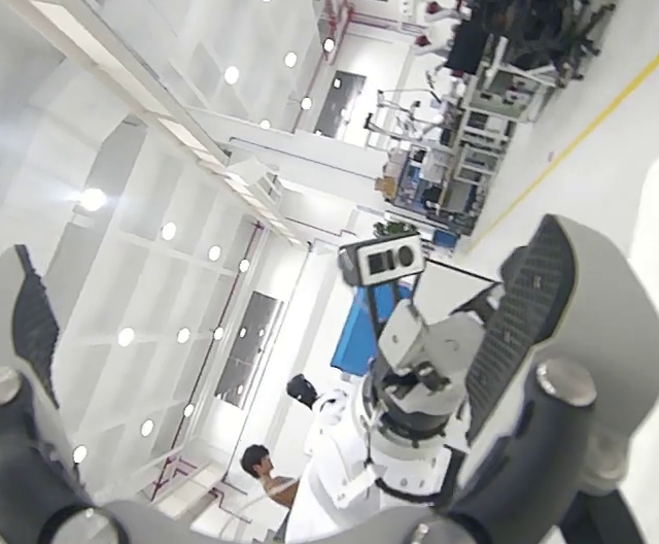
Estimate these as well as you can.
The point at (387,412) and the point at (624,161): how much farther off is the second one? Give it in feet. No need to be exact.
Answer: Something like 8 ft.
Give me the depth of the point at (224,414). Give it in feet. No need to be exact.
Answer: Roughly 24 ft from the viewpoint.
Of the point at (419,461) and the point at (599,214), which has the smaller depth?
Answer: The nearer one is the point at (419,461).
How much distance separates the camera from the point at (221,318)? Give it in feet. No need to be exact.
Answer: 25 ft from the camera.
What distance separates the point at (618,114) from the camera? Give it in feet. No need to be exact.
Answer: 10 ft, roughly.
